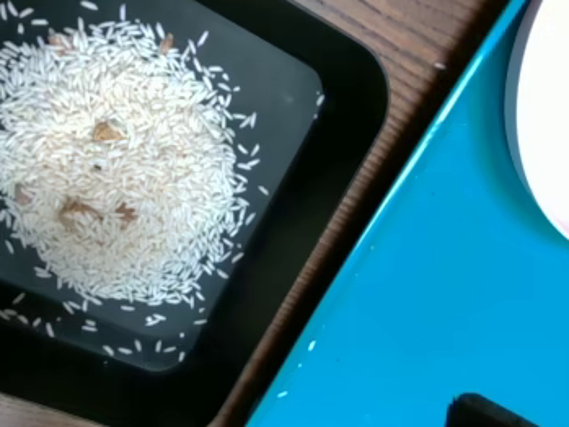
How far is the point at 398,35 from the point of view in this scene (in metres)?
0.252

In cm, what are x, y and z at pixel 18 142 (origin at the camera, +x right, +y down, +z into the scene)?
(-11.0, -3.0, 20.5)

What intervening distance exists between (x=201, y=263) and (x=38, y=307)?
0.079 m

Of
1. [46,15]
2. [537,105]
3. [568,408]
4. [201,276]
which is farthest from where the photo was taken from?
[568,408]

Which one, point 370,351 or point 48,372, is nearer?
point 48,372

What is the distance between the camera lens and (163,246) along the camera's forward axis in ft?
0.778

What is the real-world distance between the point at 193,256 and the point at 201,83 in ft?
0.259

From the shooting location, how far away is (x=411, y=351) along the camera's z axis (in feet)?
0.988

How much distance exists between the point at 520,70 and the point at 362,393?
179mm

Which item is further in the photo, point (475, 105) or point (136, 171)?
point (475, 105)

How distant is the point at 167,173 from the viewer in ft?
0.726

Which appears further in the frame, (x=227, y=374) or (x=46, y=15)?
(x=227, y=374)

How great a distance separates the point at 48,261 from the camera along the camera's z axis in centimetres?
22.5

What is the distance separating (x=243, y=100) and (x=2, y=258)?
0.128 meters

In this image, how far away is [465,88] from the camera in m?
0.264

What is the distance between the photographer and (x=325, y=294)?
0.259 m

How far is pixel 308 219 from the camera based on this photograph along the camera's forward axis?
0.232 metres

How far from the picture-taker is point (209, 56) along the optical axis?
22.4 centimetres

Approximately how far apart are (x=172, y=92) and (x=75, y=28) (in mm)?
46

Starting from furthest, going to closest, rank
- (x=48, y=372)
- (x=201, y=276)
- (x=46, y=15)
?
(x=201, y=276) > (x=48, y=372) > (x=46, y=15)

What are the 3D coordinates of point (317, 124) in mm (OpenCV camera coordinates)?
(14, -40, 248)

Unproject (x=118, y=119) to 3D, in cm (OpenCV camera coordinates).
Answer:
(-6.8, -3.9, 21.1)

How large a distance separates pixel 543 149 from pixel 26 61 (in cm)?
24.2
